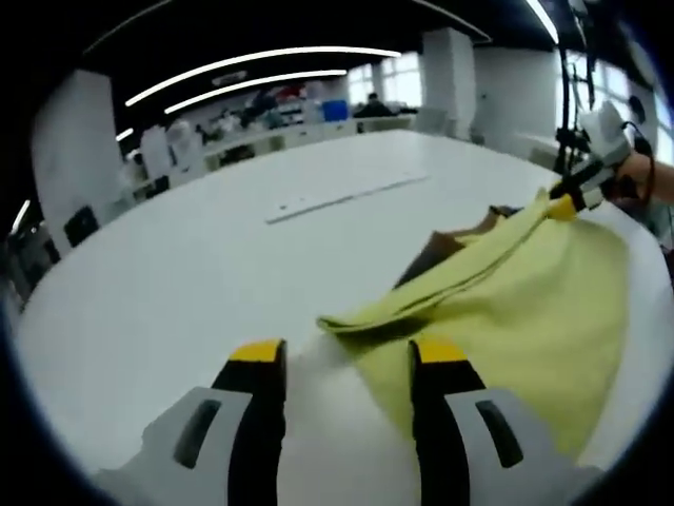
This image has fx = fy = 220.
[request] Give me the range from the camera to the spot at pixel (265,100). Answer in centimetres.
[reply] 468.0 cm
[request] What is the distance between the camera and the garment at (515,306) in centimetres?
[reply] 12.3 cm
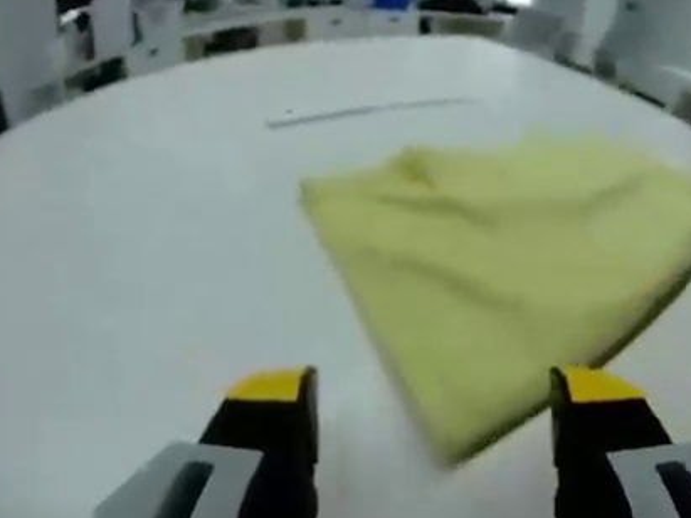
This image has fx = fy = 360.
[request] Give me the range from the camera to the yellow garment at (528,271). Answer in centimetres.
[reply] 18.7 cm
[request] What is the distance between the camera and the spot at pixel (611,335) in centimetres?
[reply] 14.7 cm
